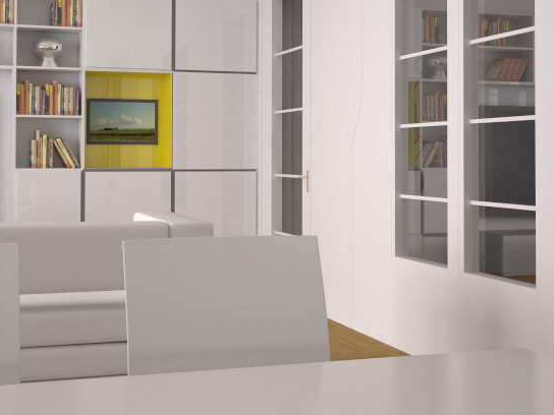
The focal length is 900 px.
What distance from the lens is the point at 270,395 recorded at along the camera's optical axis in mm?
1526

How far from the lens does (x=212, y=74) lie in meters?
7.55

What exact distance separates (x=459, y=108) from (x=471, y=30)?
0.40m

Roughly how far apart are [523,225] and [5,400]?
3.17m

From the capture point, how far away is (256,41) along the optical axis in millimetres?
7659

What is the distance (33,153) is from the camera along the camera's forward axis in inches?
281

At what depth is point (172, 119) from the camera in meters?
7.47

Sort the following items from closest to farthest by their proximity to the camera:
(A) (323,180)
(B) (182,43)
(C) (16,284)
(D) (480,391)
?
(D) (480,391)
(C) (16,284)
(A) (323,180)
(B) (182,43)

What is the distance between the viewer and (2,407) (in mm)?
1436

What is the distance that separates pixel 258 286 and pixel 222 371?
479mm

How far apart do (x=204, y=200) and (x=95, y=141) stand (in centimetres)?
104

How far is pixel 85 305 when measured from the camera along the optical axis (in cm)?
361

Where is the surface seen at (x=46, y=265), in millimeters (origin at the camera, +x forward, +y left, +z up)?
(3450, 881, -223)

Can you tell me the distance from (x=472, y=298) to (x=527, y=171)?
2.47 ft

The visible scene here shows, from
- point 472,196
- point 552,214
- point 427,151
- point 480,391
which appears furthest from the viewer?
point 427,151

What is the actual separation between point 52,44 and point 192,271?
547 cm

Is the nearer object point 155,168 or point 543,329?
point 543,329

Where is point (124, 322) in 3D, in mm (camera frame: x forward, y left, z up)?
(3572, 598, -451)

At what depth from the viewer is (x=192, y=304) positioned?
2083 millimetres

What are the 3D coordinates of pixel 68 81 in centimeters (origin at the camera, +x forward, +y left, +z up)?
(744, 174, 105)

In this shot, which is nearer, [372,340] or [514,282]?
[514,282]

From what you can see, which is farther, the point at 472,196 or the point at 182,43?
the point at 182,43

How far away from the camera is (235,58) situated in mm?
7606
